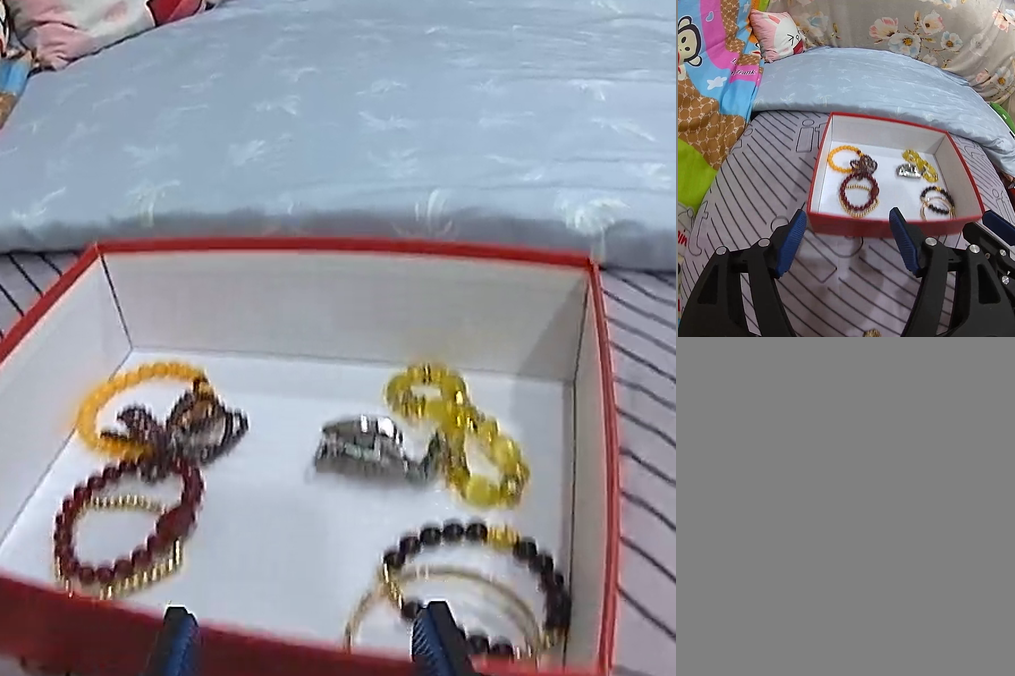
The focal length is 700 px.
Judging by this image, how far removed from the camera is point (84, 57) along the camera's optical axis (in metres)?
0.87

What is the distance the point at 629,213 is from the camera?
1.190 feet

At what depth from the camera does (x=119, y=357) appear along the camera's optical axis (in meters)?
0.35

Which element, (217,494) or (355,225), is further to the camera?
(355,225)

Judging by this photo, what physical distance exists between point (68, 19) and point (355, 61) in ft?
1.48

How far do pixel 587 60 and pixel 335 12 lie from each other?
14.99 inches

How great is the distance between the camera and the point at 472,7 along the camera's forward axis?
2.772 ft

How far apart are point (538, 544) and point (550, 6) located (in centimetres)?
80.8

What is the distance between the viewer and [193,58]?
0.75 m

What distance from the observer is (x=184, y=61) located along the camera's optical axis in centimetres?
73.6

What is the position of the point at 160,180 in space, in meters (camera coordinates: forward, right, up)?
(0.457, -0.117, 0.108)

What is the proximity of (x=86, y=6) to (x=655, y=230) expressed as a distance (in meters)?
0.81

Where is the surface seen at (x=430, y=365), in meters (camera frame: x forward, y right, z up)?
(0.314, 0.041, -0.012)

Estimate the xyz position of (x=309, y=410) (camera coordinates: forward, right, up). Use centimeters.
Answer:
(30.9, -1.3, -3.2)

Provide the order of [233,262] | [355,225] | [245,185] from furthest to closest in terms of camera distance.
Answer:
[245,185]
[355,225]
[233,262]

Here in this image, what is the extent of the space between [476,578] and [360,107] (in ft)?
1.33

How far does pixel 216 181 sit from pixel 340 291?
17.3 cm

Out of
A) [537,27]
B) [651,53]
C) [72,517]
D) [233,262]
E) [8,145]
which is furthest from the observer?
[537,27]

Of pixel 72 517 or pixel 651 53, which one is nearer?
pixel 72 517

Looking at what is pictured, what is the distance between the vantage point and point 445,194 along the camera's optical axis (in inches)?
15.36

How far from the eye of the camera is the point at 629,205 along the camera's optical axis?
367 millimetres

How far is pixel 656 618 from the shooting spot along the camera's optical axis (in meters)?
0.21

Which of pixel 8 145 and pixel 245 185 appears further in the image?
pixel 8 145
